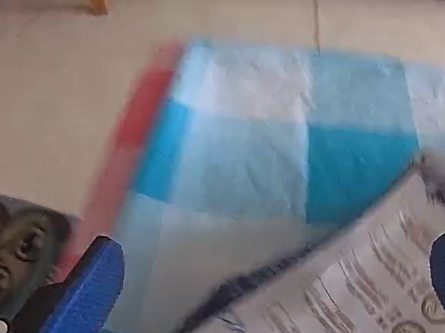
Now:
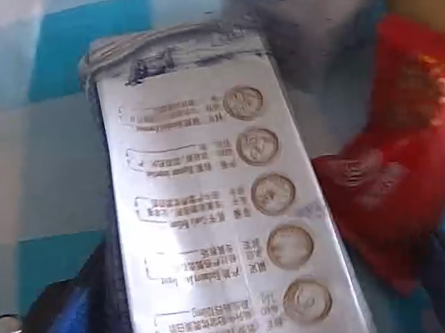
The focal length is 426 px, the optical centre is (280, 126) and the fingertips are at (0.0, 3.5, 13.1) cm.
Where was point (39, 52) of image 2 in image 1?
[311, 165]
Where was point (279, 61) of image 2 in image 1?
out of view
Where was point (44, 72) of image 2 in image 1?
[319, 190]
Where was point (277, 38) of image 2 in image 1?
out of view
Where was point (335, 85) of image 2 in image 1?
out of view
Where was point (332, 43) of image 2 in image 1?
out of view
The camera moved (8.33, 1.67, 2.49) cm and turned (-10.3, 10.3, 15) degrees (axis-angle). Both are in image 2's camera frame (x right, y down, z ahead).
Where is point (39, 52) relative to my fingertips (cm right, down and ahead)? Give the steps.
Same point in image 1: (311, 165)
Lens distortion: too large to triangulate
Depth by eye ≈ 16.0 cm
Right of the camera ≈ -10.4 cm
Down from the camera ≈ -3.2 cm
From the fingertips = (right, down, depth) − fingertips = (-10.4, -3.2, 16.0) − (0.0, 3.5, 13.1) = (-10.4, -6.7, 2.9) cm
Between the fingers? no
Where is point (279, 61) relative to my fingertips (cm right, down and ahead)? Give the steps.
Same point in image 1: out of view, so can't triangulate
Depth by eye ≈ 14.5 cm
Right of the camera = (x − centre x) × depth ÷ focal length = (279 − 280) × 14.5 ÷ 426 = 0.0 cm
Down from the camera = (y − centre y) × depth ÷ focal length = (61 − 126) × 14.5 ÷ 426 = -2.2 cm
From the fingertips = (right, down, depth) − fingertips = (0.0, -2.2, 14.5) − (0.0, 3.5, 13.1) = (0.0, -5.7, 1.4) cm
Between the fingers? no
